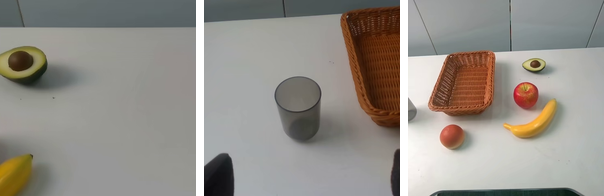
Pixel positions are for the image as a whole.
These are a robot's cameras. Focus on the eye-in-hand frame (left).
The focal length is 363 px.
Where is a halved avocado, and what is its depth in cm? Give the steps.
Pixel: (20, 63)
Opposite edges: (1, 75), (45, 55)
Size in pixels = sqrt((45 - 1)^2 + (75 - 55)^2) = 48 px
Actual size ≈ 7.2 cm
Distance from the camera = focal length * actual size / size in pixels = 363 * 7.2 / 48 = 54.4 cm
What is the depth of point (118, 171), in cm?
45.5
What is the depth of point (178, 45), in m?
0.630
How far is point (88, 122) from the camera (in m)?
0.513
